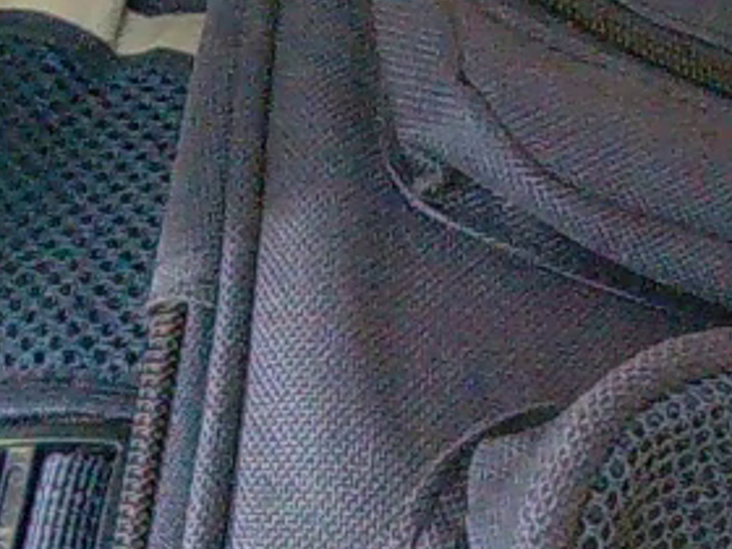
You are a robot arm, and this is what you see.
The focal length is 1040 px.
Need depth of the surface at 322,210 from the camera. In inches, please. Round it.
Its depth is about 5 inches.
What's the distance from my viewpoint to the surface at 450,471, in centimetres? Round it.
The surface at 450,471 sits about 11 centimetres away.
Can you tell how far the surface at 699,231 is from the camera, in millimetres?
Close to 133 millimetres.
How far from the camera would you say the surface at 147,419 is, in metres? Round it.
The surface at 147,419 sits about 0.12 metres away.
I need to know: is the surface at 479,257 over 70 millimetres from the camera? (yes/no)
Yes.
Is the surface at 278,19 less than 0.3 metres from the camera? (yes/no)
Yes.
